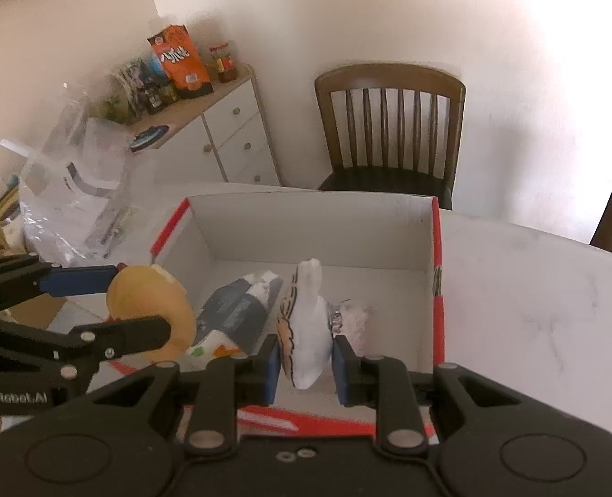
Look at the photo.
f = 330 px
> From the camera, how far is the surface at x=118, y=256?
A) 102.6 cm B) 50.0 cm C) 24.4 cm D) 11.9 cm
B
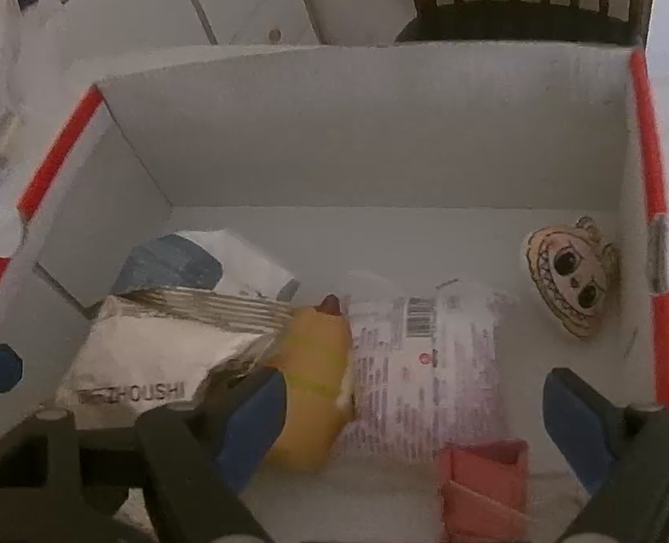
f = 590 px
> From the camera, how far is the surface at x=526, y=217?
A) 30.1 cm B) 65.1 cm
A
